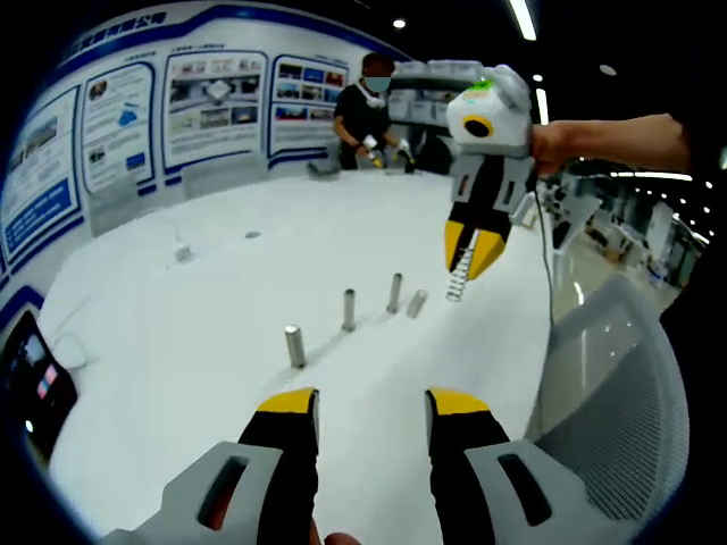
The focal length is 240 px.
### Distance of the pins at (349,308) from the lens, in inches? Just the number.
10.7

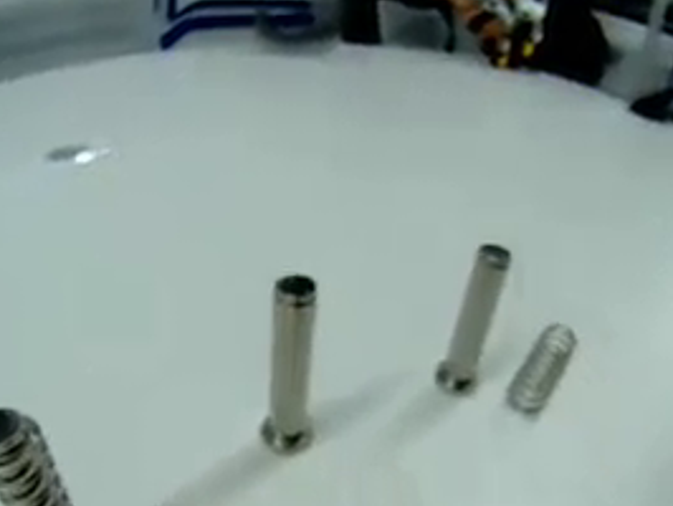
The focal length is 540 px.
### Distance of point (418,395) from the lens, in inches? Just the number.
7.5

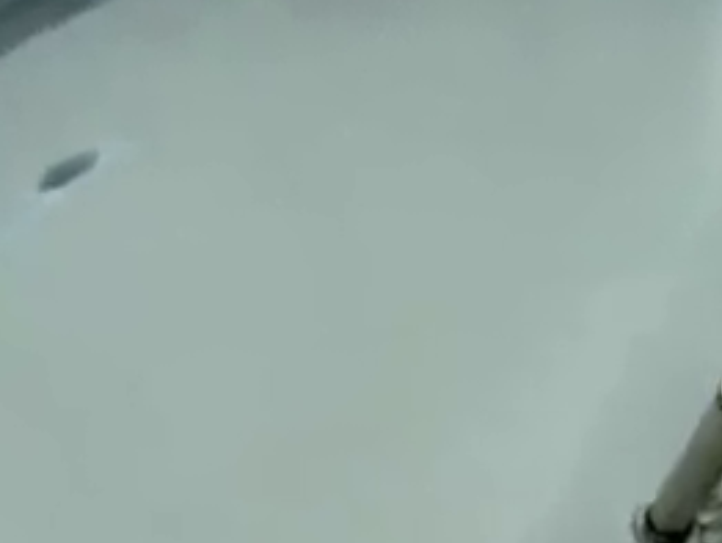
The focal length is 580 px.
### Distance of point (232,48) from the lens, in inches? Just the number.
17.9

